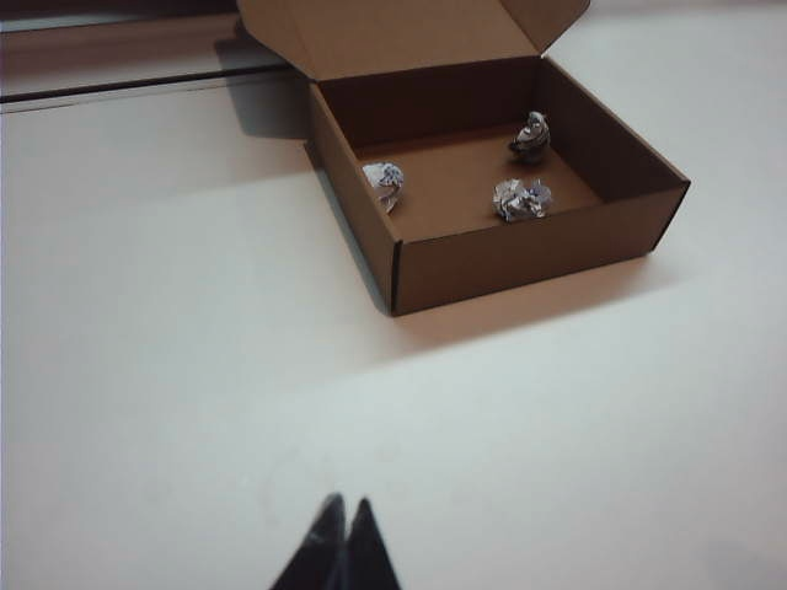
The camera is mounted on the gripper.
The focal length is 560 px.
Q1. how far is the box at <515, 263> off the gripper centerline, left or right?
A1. Right: 7.8cm.

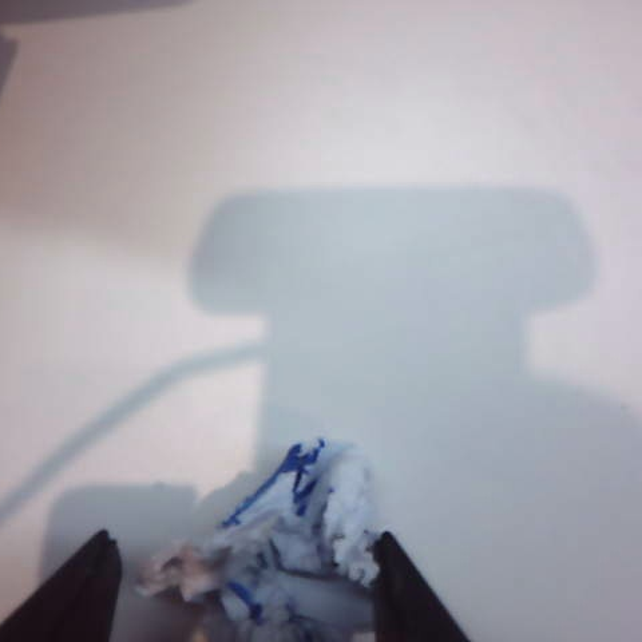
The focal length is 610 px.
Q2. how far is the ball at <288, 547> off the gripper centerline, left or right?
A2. Right: 0.5cm.

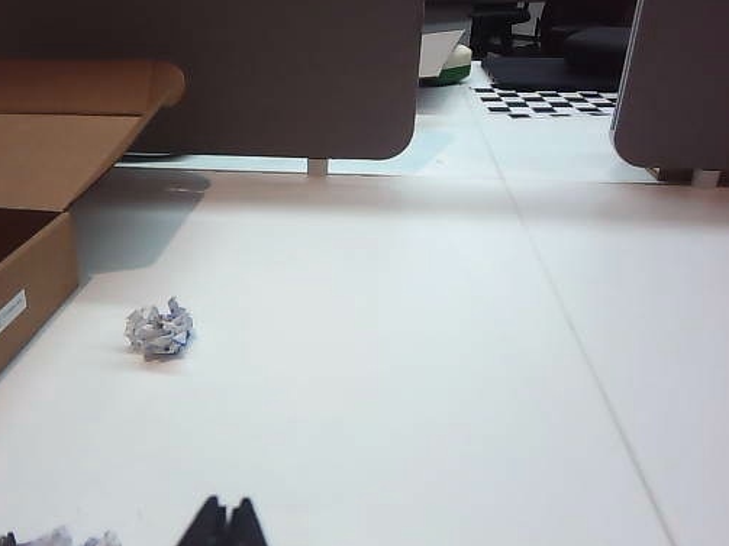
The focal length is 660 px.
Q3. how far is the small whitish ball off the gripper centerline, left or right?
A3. Left: 8.1cm.

